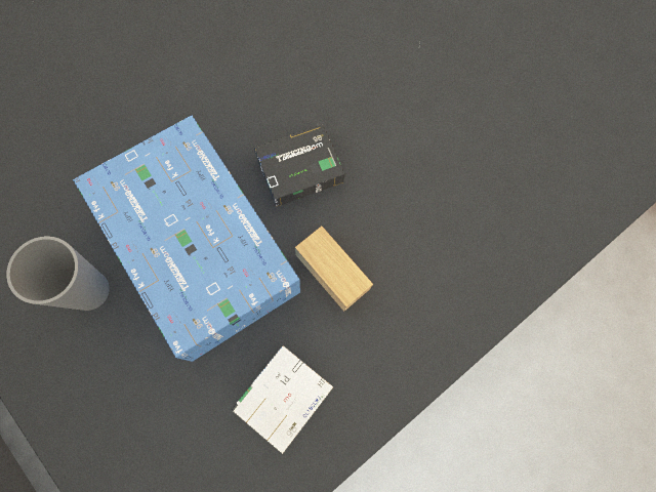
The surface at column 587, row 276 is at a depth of 51.1 inches.
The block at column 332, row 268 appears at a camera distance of 23.2 inches.
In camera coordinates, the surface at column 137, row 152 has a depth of 22.4 inches.
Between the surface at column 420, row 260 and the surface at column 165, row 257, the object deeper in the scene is the surface at column 420, row 260.
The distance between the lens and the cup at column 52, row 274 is 22.2 inches.
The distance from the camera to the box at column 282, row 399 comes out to 21.9 inches.
